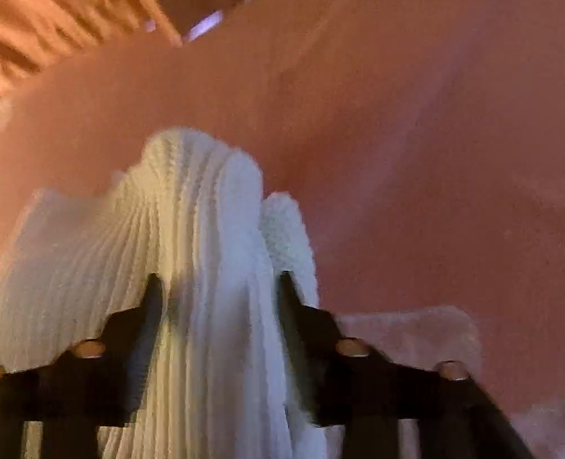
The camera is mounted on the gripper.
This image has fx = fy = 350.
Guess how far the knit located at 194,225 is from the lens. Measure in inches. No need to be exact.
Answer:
5 in.
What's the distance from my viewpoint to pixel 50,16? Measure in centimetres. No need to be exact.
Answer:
I'd estimate 33 cm.
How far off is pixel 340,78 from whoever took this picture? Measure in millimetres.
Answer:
261 mm or so.
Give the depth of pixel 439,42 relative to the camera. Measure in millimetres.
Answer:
It's roughly 251 mm from the lens.
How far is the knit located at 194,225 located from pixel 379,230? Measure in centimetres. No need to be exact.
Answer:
I get 12 cm.
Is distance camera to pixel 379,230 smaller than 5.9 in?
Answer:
No.
